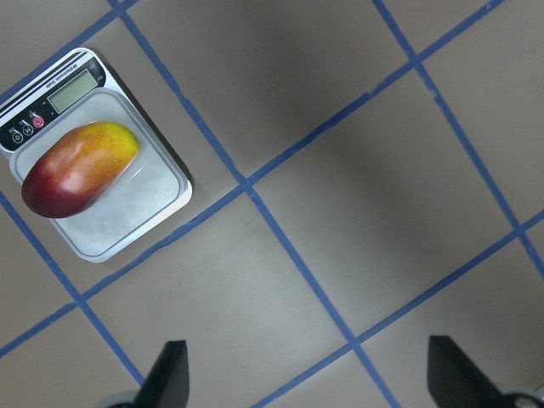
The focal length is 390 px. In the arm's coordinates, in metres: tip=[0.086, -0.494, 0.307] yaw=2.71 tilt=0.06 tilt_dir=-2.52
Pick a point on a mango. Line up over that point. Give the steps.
Mango: at (66, 180)
Where the gripper would land: (279, 237)
Gap right in the image ≈ -0.200 m
Gap up in the image ≈ 0.073 m
Image right, in the arm's axes = (cos(yaw), sin(yaw)) = (cos(2.71), sin(2.71)) = (-0.908, 0.418)
Image up, in the arm's axes = (-sin(yaw), cos(yaw)) = (-0.418, -0.908)
Move = gap right * image right + gap up * image up = -0.200 * (-0.908, 0.418) + 0.073 * (-0.418, -0.908) = (0.151, -0.150) m
Target = tip + move = (0.086, -0.494) + (0.151, -0.150) = (0.237, -0.644) m
Length of the move = sqrt(0.151^2 + (-0.150)^2) = 0.213 m
Lined up before the move (within 0.02 m)? 0.213 >= 0.02, so no
